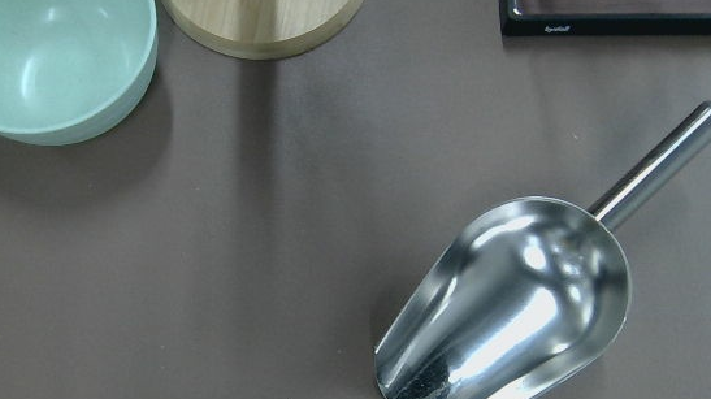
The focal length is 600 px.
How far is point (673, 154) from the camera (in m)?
0.324
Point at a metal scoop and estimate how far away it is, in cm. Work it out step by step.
Pixel: (523, 302)
Edge pixels: (520, 199), (609, 342)
Size in pixels = √((609 − 520)² + (342 − 199)²) = 168 px
True size ≈ 9.0 cm
Distance = focal length × true size ÷ size in pixels = 600 × 9.0 ÷ 168 = 32.1 cm
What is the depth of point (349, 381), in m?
0.354
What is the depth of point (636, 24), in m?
0.392
